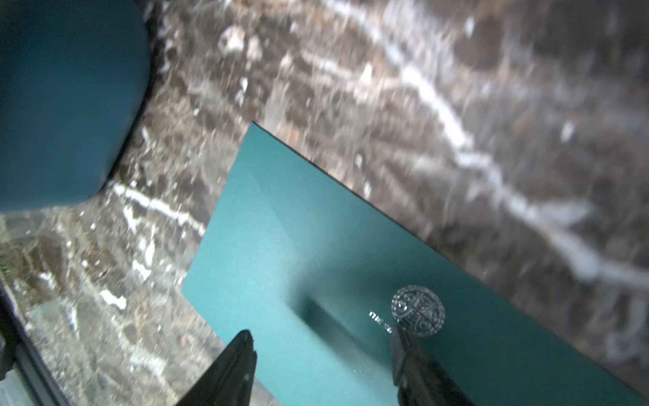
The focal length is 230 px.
* **the spot at pixel [82, 176] distance from lens:** 14.3 cm
* **the spot at pixel [577, 176] distance from lens:** 7.4 cm
* **the spot at pixel [452, 166] distance from lens:** 8.6 cm
* **the spot at pixel [505, 104] distance from lens:** 7.9 cm
* **the spot at pixel [143, 337] distance from lens:** 16.6 cm
